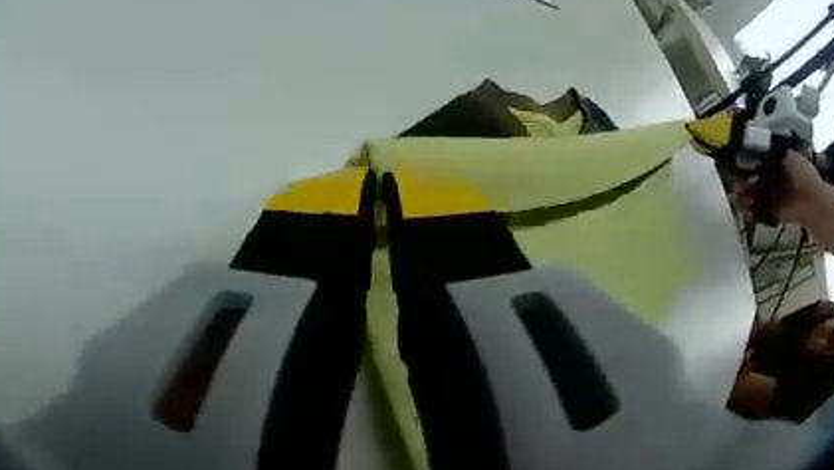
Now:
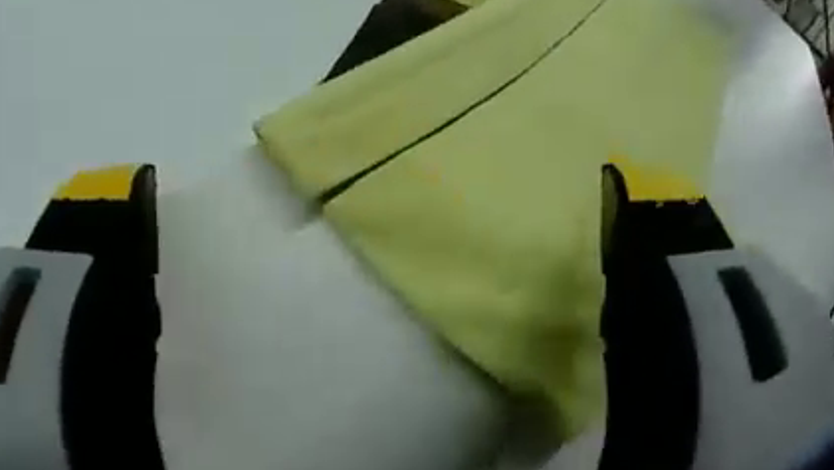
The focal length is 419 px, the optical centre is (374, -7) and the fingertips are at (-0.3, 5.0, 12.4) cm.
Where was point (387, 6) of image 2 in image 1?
[471, 100]
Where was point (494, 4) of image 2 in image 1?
[551, 143]
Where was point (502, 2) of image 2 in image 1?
[557, 144]
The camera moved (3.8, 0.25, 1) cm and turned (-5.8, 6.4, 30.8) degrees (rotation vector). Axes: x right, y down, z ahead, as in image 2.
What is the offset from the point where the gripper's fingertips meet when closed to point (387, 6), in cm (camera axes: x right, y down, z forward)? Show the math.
In image 1: (471, 100)
Lens distortion: too large to triangulate
Depth ≈ 22.1 cm
Right of the camera = (x - centre x) × depth / focal length = (387 - 374) × 22.1 / 419 = 0.7 cm
Down from the camera = (y - centre y) × depth / focal length = (6 - (-7)) × 22.1 / 419 = 0.7 cm
From the fingertips = (right, down, depth) - fingertips = (0.7, 0.7, 22.1) - (-0.3, 5.0, 12.4) = (1.0, -4.3, 9.7) cm
Between the fingers? no
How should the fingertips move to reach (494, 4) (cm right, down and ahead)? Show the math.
In image 1: (551, 143)
Lens distortion: too large to triangulate
Depth ≈ 23.5 cm
Right of the camera ≈ 6.9 cm
Down from the camera ≈ 0.7 cm
From the fingertips = (right, down, depth) - fingertips = (6.9, 0.7, 23.5) - (-0.3, 5.0, 12.4) = (7.2, -4.3, 11.1) cm
Between the fingers? no
